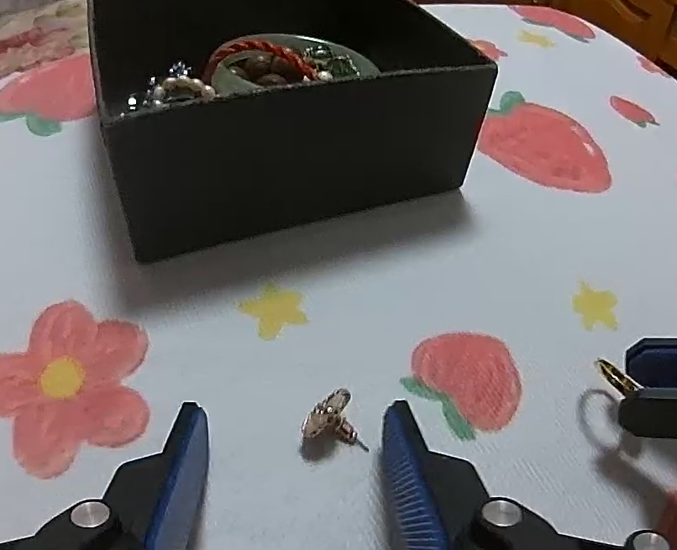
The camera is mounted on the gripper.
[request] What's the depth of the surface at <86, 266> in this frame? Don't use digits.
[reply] Sixteen centimetres.
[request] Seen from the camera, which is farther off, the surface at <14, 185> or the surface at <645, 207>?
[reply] The surface at <645, 207>.
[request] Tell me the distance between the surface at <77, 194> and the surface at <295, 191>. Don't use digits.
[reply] Nine centimetres.
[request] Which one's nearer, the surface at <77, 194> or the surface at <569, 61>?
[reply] The surface at <77, 194>.
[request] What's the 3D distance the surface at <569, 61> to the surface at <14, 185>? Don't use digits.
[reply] Thirty-four centimetres.
